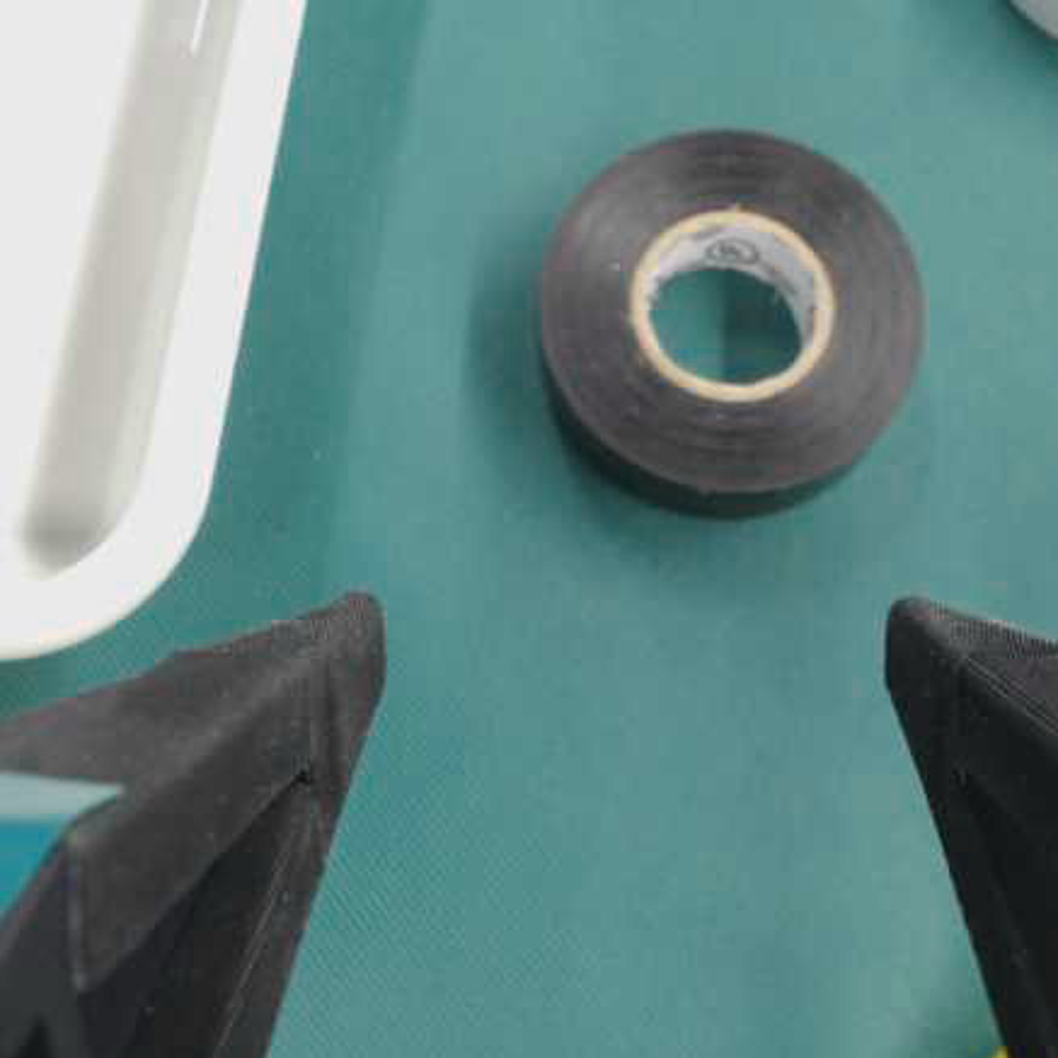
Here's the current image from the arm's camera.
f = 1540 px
Ignore everything else; how wide is the black tape roll (mm)? Roughly is fine. Answer: Around 69 millimeters.
What's the depth to the black tape roll (mm)? Roughly is fine. Answer: Around 282 millimeters.
